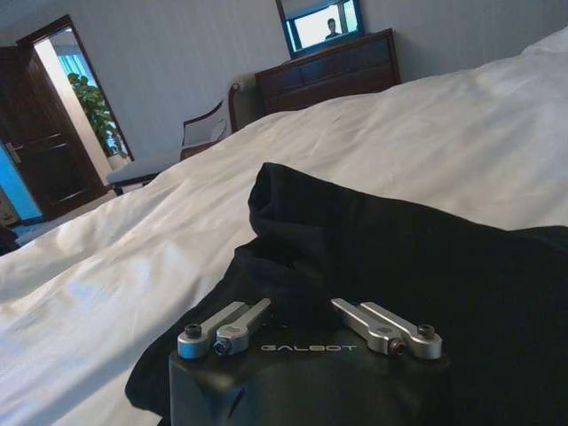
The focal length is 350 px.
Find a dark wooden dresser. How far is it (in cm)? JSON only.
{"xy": [358, 67], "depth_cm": 272.3}
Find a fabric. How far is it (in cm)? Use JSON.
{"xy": [468, 144], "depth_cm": 48.5}
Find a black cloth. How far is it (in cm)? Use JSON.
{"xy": [488, 284], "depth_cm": 23.3}
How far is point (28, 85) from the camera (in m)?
4.11
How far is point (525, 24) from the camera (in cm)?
268.8
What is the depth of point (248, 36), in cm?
334.7
